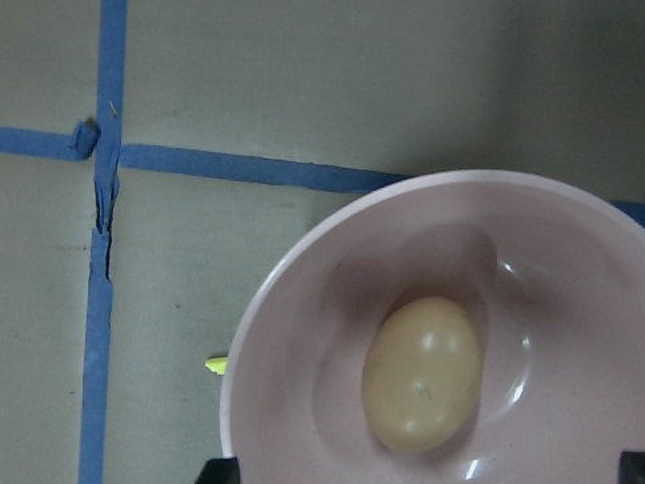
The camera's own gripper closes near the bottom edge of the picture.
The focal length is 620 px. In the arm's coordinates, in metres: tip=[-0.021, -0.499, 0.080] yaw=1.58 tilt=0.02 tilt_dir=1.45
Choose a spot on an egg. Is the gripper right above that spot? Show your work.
Egg: at (421, 374)
Where the gripper would land: (411, 404)
Offset right in the image: about 0.003 m
Offset up in the image: about 0.010 m
Image right, in the arm's axes = (cos(yaw), sin(yaw)) = (cos(1.58), sin(1.58)) = (-0.009, 1.000)
Image up, in the arm's axes = (-sin(yaw), cos(yaw)) = (-1.000, -0.009)
Move = offset right * image right + offset up * image up = 0.003 * (-0.009, 1.000) + 0.010 * (-1.000, -0.009) = (-0.010, 0.003) m
New position = tip + move = (-0.021, -0.499) + (-0.010, 0.003) = (-0.031, -0.496) m
Length of the move = sqrt((-0.010)^2 + 0.003^2) = 0.010 m
Lined up (within 0.02 m)? 0.010 < 0.02, so yes
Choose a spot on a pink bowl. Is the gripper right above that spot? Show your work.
Pink bowl: at (603, 358)
Where the gripper would land: (411, 404)
Offset right in the image: about 0.069 m
Offset up in the image: about 0.010 m
Image right, in the arm's axes = (cos(yaw), sin(yaw)) = (cos(1.58), sin(1.58)) = (-0.009, 1.000)
Image up, in the arm's axes = (-sin(yaw), cos(yaw)) = (-1.000, -0.009)
Move = offset right * image right + offset up * image up = 0.069 * (-0.009, 1.000) + 0.010 * (-1.000, -0.009) = (-0.011, 0.069) m
New position = tip + move = (-0.021, -0.499) + (-0.011, 0.069) = (-0.032, -0.430) m
Length of the move = sqrt((-0.011)^2 + 0.069^2) = 0.070 m
Lined up (within 0.02 m)? 0.070 >= 0.02, so no
